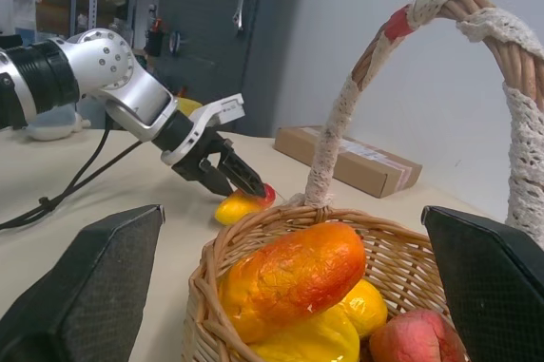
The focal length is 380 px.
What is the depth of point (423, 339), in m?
0.252
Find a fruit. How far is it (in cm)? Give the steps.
Location: (301, 274)
Opposite edges: (273, 241), (314, 314)
Size in the image = sqrt((314 - 273)^2 + (314 - 241)^2) = 84 px
Physical size ≈ 5.0 cm
Depth = focal length * physical size / size in the image = 380 * 5.0 / 84 = 22.6 cm
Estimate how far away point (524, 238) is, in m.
0.070
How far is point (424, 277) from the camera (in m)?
0.293
